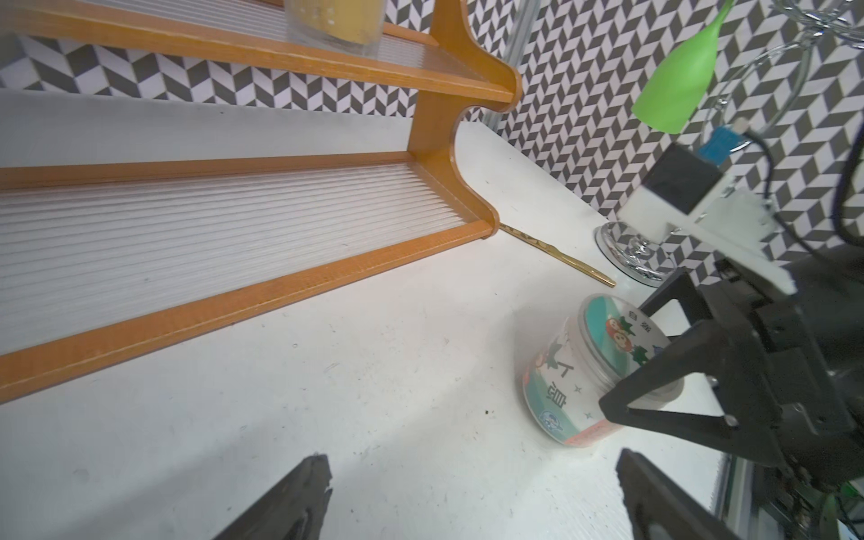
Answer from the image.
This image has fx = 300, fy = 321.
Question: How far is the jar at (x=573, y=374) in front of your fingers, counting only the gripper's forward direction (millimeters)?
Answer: Approximately 98 millimeters.

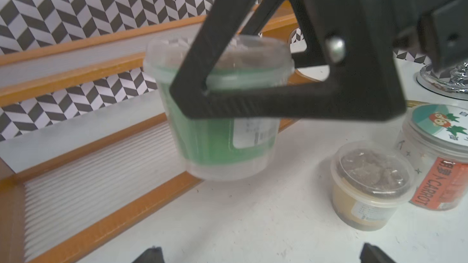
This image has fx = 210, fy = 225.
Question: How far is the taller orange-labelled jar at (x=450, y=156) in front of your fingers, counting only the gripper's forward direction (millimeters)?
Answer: Approximately 110 millimeters.

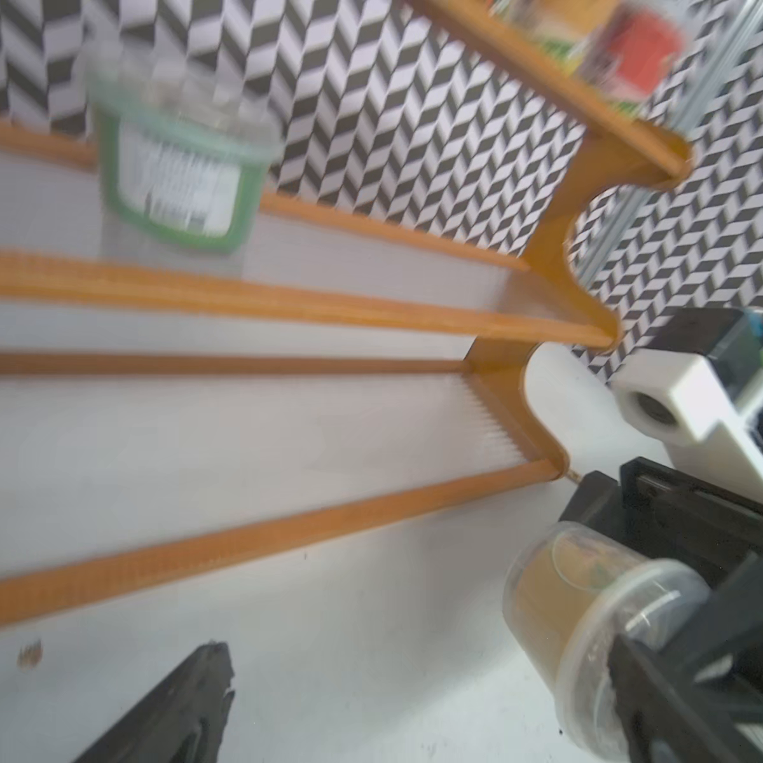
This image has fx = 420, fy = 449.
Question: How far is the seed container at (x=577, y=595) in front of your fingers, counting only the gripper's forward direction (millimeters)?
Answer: Approximately 53 millimeters.

